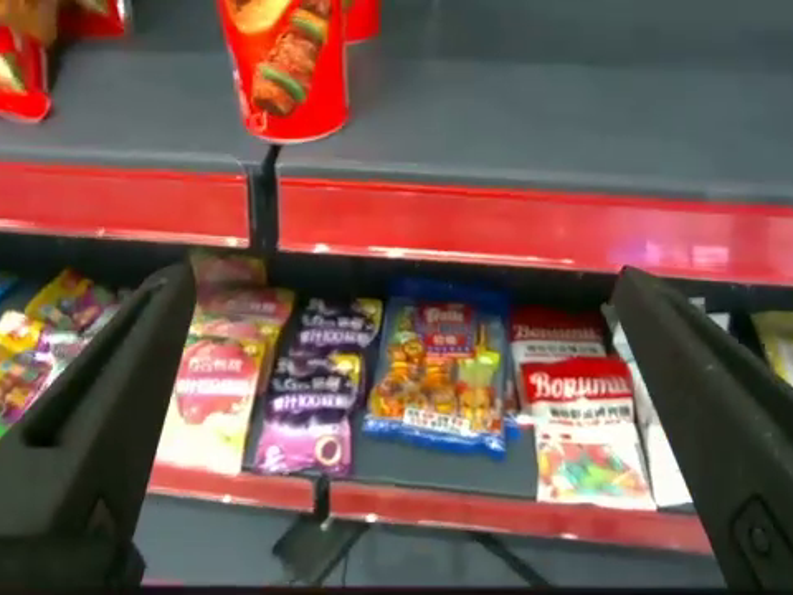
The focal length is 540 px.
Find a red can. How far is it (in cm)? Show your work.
Pixel: (286, 38)
Edges: (235, 72), (344, 67)
Span in the image = sqrt((344 - 235)**2 + (72 - 67)**2) = 109 px
Real span ~ 5.7 cm
Depth = focal length * real span / span in the image = 540 * 5.7 / 109 = 28.2 cm
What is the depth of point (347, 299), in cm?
73.2
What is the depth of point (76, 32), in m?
0.403
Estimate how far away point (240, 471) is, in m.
0.589
